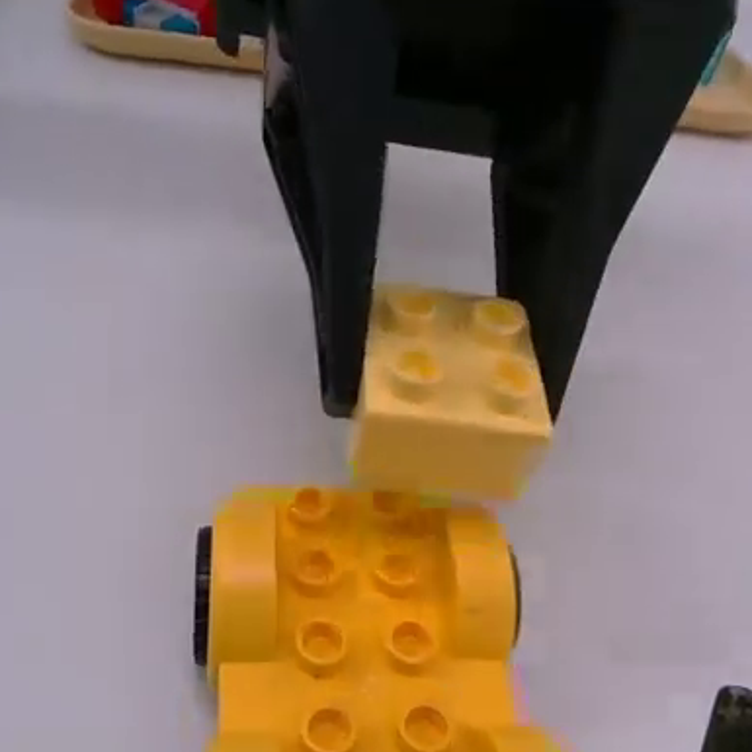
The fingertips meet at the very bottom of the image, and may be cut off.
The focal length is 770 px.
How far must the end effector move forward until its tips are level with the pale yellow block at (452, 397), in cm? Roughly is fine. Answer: 5 centimeters
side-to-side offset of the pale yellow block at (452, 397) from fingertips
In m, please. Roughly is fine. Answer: right by 0.02 meters
